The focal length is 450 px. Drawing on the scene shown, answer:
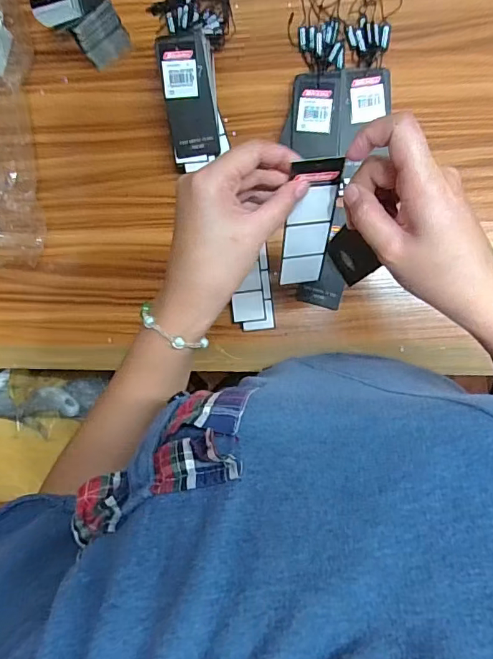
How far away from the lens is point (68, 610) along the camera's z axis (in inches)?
6.22

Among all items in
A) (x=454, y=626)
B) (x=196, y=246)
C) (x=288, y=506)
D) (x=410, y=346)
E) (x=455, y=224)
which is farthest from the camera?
(x=410, y=346)

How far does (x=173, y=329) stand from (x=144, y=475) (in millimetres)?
115

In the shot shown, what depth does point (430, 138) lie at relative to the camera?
49.7 centimetres

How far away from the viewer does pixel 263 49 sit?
514mm

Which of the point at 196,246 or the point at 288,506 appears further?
the point at 196,246

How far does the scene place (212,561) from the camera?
158 millimetres

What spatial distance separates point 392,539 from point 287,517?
0.134 feet

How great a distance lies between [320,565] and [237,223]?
195mm

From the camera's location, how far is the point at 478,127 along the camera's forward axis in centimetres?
48.7

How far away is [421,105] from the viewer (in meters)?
0.495

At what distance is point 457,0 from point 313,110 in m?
0.204

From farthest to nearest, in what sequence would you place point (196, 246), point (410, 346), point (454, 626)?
point (410, 346) → point (196, 246) → point (454, 626)

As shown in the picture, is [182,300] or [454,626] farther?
[182,300]

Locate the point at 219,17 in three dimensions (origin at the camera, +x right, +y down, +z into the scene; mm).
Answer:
(-31, -351, 511)

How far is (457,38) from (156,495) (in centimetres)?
56.6

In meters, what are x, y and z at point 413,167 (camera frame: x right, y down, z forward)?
(0.090, -0.087, 0.242)

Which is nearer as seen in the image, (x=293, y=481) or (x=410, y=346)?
(x=293, y=481)

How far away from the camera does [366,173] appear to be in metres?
0.280

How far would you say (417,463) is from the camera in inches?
7.67

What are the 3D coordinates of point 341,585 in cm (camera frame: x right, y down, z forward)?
(3.3, 9.0, 15.9)

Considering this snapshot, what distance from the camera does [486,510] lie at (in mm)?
176

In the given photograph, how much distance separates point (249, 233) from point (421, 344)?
28.1 centimetres
